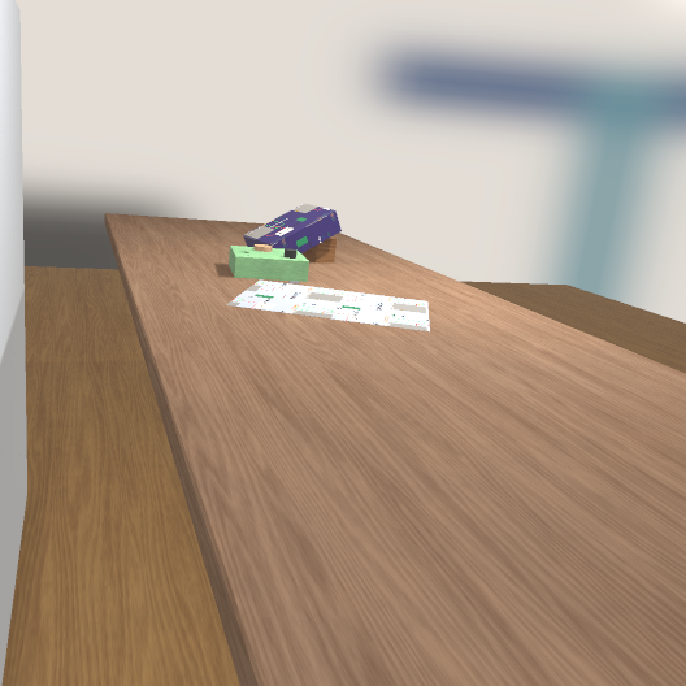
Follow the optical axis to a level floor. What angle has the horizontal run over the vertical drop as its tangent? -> 74 deg
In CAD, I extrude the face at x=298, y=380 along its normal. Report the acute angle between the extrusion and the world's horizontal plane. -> 90 deg
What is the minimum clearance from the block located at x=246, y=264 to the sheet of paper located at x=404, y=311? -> 0.8 centimeters
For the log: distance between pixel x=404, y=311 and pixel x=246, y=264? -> 30.2 centimeters
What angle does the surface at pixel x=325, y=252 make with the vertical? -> 0 deg
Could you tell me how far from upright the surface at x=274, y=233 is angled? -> 64 deg
